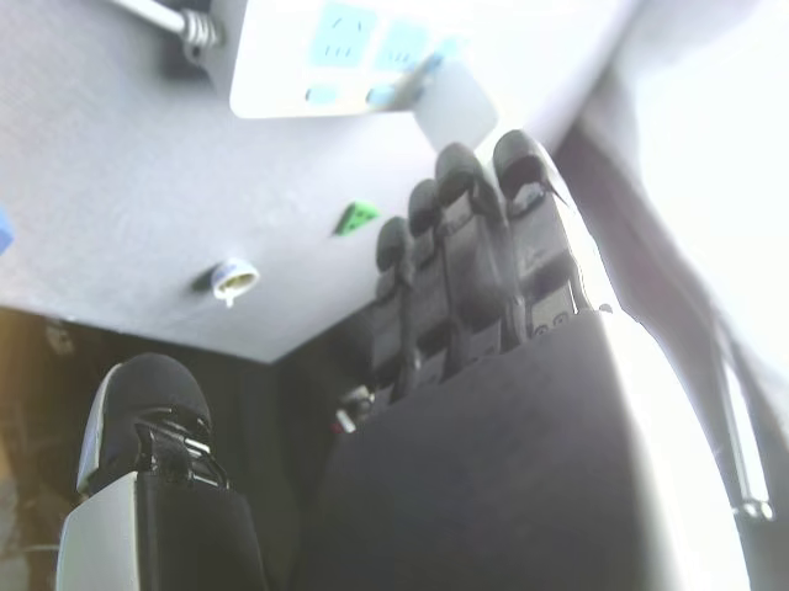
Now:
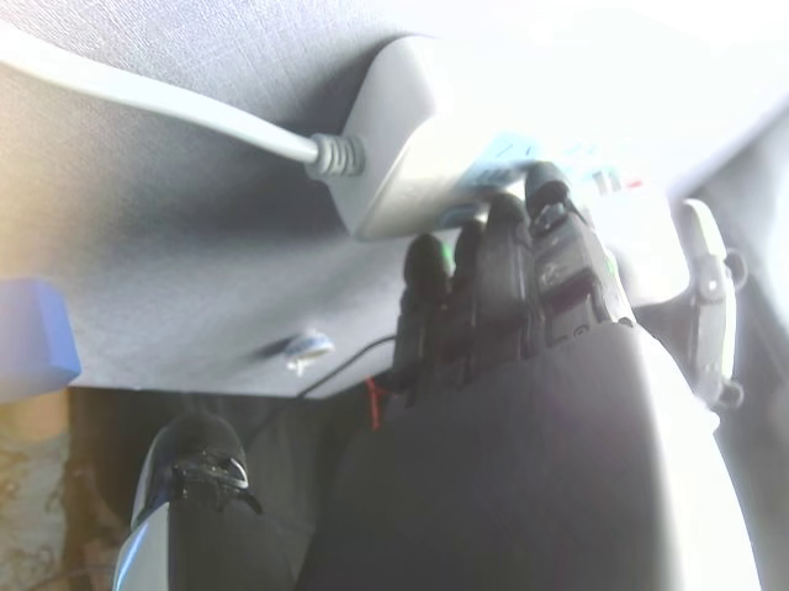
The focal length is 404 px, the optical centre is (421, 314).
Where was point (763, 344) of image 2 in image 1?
[651, 249]
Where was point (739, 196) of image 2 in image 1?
[610, 117]
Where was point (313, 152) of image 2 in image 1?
[181, 22]
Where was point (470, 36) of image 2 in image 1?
out of view
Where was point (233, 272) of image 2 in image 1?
[141, 172]
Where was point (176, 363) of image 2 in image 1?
[105, 289]
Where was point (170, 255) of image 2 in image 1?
[81, 144]
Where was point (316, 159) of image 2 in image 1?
[184, 29]
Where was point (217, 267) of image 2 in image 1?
[125, 164]
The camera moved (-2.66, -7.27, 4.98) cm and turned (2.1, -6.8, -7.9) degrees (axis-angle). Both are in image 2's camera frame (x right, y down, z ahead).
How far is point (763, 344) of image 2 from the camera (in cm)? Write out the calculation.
In image 1: (651, 249)
Lens distortion: small
Without the rotation = (651, 249) rotated by (-2.1, 6.8, 7.9) degrees = (725, 298)
Disparity in y = 298 − 344 = -46 px
Pixels from centre = 298 − 314 = -16 px
Depth = (focal length × move down − pixels from centre × move ahead) ÷ disparity = (404 × (-7.27) − (-16) × 4.98) ÷ (-46) = (-2937.08 − (-79.68)) ÷ (-46) = -2857.4 ÷ (-46) = 62.1 cm
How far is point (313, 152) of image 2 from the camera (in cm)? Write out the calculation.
In image 1: (181, 22)
Lens distortion: small
Without the rotation = (181, 22) rotated by (-2.1, 6.8, 7.9) degrees = (284, 34)
Disparity in y = 34 − 152 = -118 px
Pixels from centre = 34 − 314 = -280 px
Depth = (focal length × move down − pixels from centre × move ahead) ÷ disparity = (404 × (-7.27) − (-280) × 4.98) ÷ (-118) = (-2937.08 − (-1394.4)) ÷ (-118) = -1542.68 ÷ (-118) = 13.1 cm
